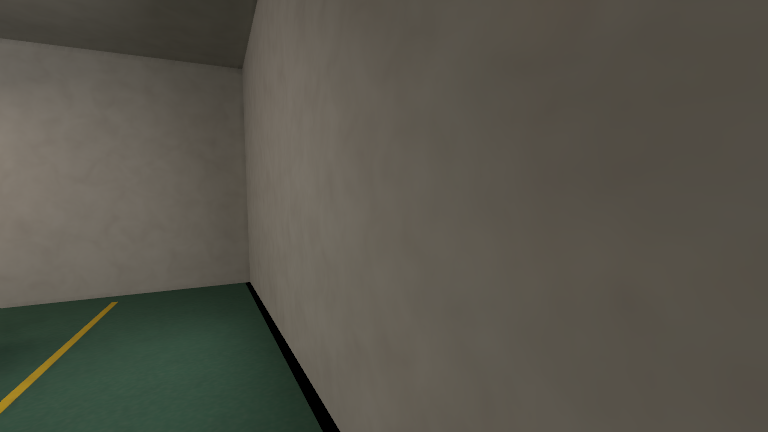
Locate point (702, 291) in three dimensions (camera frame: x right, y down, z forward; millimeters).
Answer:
(509, 121, 586)

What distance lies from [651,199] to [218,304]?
616.6 cm

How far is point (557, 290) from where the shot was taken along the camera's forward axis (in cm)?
83.3

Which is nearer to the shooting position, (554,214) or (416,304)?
(554,214)

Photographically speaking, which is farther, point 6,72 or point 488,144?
point 6,72

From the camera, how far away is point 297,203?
326.2 cm

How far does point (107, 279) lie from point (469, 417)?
7.578 meters

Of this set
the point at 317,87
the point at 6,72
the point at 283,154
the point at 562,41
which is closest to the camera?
the point at 562,41

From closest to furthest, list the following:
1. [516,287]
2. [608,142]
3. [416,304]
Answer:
[608,142]
[516,287]
[416,304]

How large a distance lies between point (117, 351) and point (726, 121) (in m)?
4.981

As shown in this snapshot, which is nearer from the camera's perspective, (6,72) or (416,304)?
(416,304)

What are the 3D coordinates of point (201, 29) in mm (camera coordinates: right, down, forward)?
(-2933, -2997, 5894)

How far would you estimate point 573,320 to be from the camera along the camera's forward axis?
0.799 meters

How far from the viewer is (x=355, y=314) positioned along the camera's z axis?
2027mm

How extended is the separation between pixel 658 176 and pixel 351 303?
1.683 meters

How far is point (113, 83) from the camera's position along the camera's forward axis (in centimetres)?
662.4

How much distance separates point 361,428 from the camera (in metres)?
2.005

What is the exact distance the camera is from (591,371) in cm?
76.5

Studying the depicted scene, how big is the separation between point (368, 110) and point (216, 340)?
3545 millimetres

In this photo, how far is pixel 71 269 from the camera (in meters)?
6.374

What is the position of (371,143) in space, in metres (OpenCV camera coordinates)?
(-0.060, -0.345, 1.747)

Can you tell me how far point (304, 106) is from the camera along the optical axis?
9.533 feet

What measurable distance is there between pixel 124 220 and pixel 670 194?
8017 millimetres
